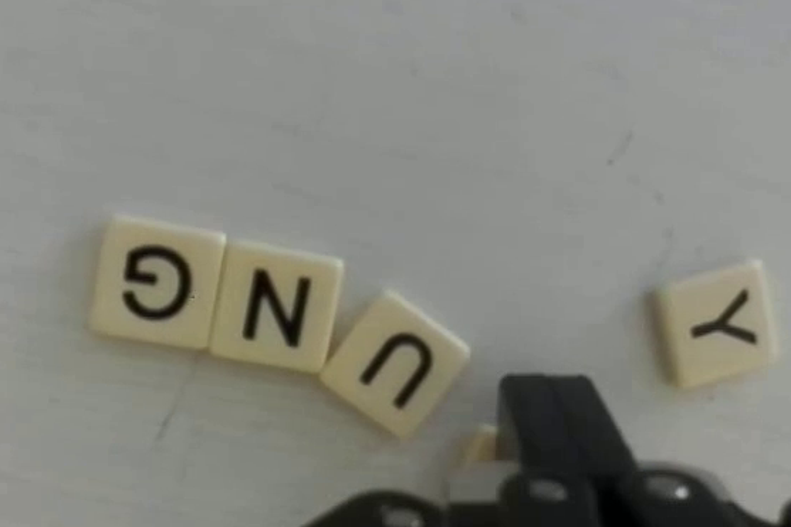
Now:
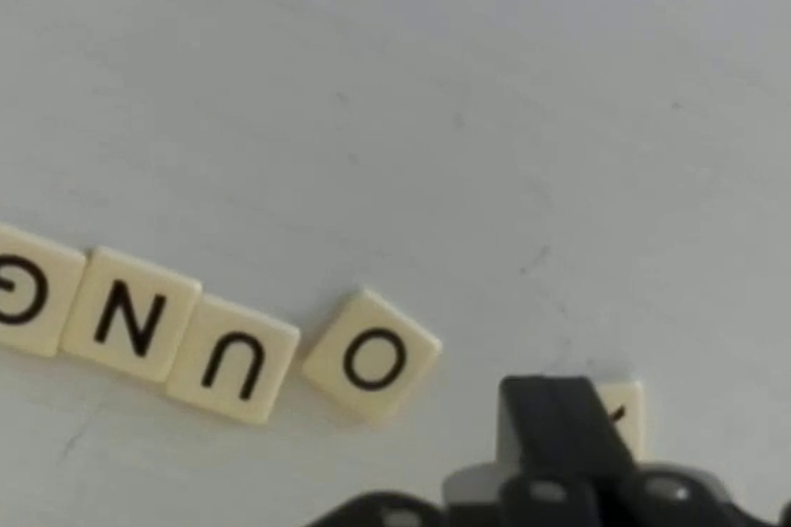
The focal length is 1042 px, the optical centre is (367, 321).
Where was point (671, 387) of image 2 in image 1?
[786, 269]
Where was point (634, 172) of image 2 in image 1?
[711, 39]
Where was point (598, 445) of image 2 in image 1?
on the gripper
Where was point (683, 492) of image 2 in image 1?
on the gripper
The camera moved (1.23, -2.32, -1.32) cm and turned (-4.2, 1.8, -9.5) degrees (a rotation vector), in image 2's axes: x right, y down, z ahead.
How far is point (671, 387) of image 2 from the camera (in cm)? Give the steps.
Same point in image 1: (786, 269)
Lens distortion: small
Corrected for the turn = (786, 269) rotated by (4.2, -1.8, 9.5) degrees = (759, 260)
Shift in y = 260 - 387 = -127 px
Pixels from centre = 260 - 321 = -61 px
Depth = (focal length × move down - pixels from centre × move ahead) / shift = (1042 × (-2.32) - (-61) × (-1.32)) / (-127) = (-2417.44 - 80.52) / (-127) = -2497.96 / (-127) = 19.7 cm
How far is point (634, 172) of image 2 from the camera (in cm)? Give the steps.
Same point in image 1: (711, 39)
Lens distortion: small
Corrected for the turn = (711, 39) rotated by (4.2, -1.8, 9.5) degrees = (730, 18)
Shift in y = 18 - 172 = -154 px
Pixels from centre = 18 - 321 = -303 px
Depth = (focal length × move down - pixels from centre × move ahead) / shift = (1042 × (-2.32) - (-303) × (-1.32)) / (-154) = (-2417.44 - 399.96) / (-154) = -2817.4 / (-154) = 18.3 cm
